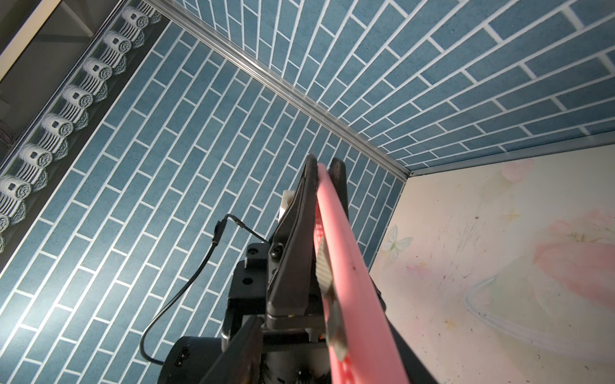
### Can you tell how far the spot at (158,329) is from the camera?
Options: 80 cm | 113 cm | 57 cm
57 cm

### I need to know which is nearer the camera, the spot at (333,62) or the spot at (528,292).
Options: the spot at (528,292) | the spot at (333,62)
the spot at (528,292)

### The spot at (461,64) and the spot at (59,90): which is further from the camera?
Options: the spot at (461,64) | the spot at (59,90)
the spot at (59,90)

